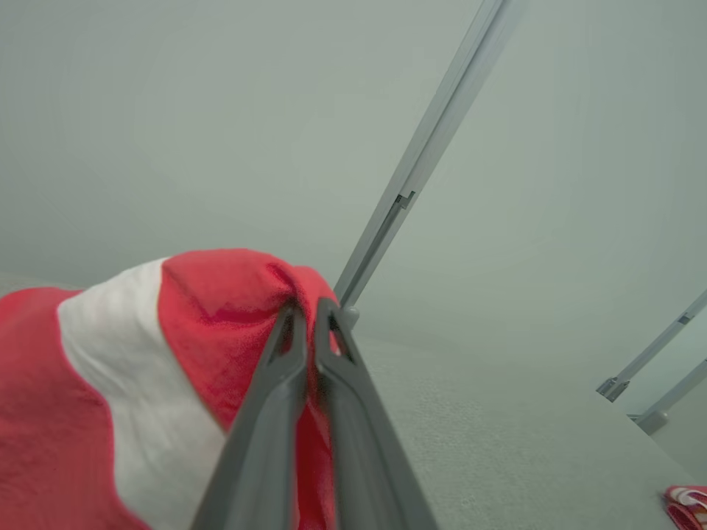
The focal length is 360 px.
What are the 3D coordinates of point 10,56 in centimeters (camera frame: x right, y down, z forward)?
(-40.2, -24.7, 37.1)

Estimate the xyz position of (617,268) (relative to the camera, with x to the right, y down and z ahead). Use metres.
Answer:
(0.604, 0.007, 0.889)

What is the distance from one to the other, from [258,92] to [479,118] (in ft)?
1.159

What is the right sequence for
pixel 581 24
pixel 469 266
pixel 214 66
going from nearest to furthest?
pixel 214 66
pixel 581 24
pixel 469 266

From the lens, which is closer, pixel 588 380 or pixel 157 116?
pixel 157 116

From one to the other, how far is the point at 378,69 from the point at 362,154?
121 millimetres

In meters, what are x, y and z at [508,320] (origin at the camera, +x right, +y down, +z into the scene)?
(0.353, 0.128, 0.880)

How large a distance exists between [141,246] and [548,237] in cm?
76.1

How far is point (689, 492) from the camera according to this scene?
399mm

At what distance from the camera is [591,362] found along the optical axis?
42.05 inches

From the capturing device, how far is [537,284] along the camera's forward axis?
84.3 cm

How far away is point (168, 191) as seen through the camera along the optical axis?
0.507 metres

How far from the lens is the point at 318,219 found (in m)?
0.606

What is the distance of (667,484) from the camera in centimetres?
45.5

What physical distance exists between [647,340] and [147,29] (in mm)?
1367

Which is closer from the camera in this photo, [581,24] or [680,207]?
[581,24]

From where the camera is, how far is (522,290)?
0.840 m

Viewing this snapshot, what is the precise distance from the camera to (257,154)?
20.56 inches

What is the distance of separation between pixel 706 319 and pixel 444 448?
44.26 inches

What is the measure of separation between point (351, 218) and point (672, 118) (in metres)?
0.639

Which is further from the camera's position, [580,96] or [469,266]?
[469,266]

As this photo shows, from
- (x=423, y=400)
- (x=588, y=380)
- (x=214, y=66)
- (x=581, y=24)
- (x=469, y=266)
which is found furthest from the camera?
(x=588, y=380)

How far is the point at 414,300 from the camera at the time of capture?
773mm
